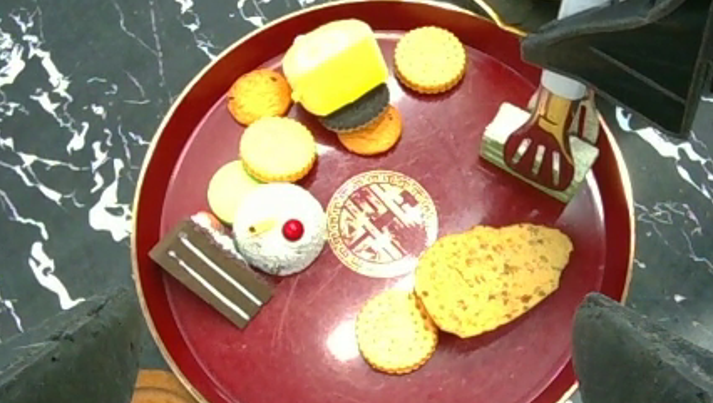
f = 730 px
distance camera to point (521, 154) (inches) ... 16.9
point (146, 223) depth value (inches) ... 17.6
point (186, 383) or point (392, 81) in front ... point (186, 383)
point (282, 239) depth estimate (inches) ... 16.4
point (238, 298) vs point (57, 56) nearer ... point (238, 298)
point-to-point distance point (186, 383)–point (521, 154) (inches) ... 9.2
